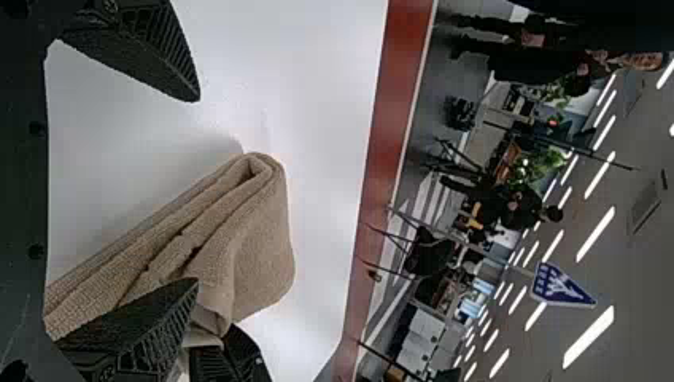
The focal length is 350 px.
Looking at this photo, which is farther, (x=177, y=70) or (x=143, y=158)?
(x=143, y=158)

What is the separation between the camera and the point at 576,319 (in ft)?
15.444

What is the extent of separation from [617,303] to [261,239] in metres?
5.178

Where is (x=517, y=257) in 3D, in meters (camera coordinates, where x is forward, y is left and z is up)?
(7.719, -4.062, -1.524)

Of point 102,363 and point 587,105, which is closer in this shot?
point 102,363

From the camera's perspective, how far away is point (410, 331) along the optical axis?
7458 mm

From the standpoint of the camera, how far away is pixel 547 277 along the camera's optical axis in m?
3.020

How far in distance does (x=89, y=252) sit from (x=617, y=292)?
5417mm

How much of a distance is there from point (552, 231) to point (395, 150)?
5.869m

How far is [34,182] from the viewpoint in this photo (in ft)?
0.288

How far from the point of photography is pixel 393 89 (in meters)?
2.576

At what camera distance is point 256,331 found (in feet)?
1.531

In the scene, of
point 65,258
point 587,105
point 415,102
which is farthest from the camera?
point 587,105

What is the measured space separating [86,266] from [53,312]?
30mm

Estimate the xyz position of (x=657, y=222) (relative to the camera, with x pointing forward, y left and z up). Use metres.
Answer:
(4.024, -3.777, -0.385)

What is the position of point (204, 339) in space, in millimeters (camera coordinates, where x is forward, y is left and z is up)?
(284, 110, -125)

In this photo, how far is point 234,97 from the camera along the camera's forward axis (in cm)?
27.5

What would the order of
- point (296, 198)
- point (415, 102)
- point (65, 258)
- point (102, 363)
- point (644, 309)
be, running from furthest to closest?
1. point (644, 309)
2. point (415, 102)
3. point (296, 198)
4. point (65, 258)
5. point (102, 363)

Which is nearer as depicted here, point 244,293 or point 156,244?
point 156,244

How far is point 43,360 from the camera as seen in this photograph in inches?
3.58

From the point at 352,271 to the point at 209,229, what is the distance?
3340 mm

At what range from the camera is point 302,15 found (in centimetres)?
30.2

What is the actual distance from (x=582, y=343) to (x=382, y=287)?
8.459 feet
